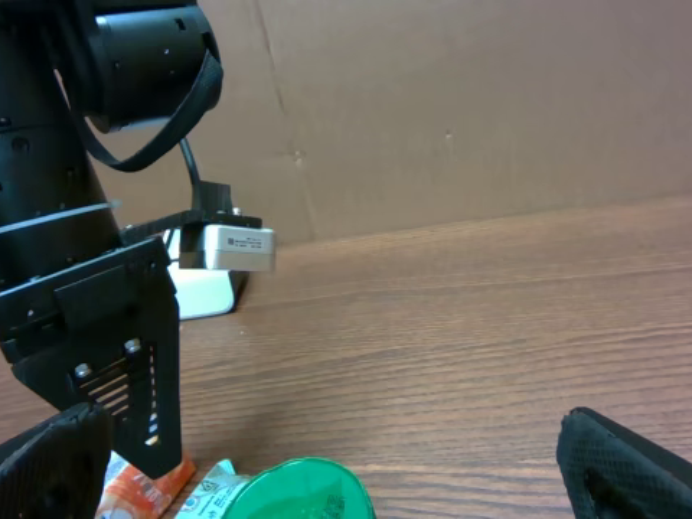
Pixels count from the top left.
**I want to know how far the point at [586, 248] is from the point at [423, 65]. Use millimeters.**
Roughly 271 millimetres.

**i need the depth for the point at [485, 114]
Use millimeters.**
Roughly 551 millimetres.

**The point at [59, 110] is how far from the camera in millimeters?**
Roughly 195 millimetres.

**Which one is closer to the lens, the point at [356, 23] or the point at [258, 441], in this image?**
The point at [258, 441].

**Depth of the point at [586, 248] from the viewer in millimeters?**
Roughly 493 millimetres.

